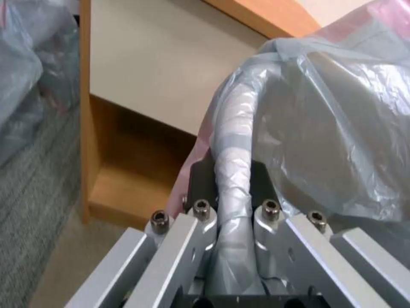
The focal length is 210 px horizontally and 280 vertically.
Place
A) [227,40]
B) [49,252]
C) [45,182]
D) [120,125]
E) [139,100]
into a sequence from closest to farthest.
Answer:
[227,40]
[139,100]
[49,252]
[45,182]
[120,125]

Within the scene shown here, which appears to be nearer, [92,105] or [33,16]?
[92,105]

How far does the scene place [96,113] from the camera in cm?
35.9

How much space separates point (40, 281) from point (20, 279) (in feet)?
0.103

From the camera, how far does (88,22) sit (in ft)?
0.830

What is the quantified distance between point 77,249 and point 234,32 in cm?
44.1

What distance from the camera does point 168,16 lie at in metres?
0.243

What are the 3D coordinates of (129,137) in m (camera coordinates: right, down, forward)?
(-0.202, -0.032, 0.566)

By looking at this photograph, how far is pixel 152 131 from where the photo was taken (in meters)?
0.611

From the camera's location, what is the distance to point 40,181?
18.99 inches

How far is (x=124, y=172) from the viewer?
499mm

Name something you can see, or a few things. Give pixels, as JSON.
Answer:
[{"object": "strand", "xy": [233, 171]}]

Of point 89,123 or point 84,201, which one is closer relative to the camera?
point 89,123

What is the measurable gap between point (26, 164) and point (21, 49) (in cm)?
19.9

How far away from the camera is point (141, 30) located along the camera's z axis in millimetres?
253

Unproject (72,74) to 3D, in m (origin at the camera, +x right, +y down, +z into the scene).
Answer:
(-0.402, -0.180, 0.631)

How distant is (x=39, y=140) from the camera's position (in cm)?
53.5

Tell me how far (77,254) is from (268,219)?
0.469 m
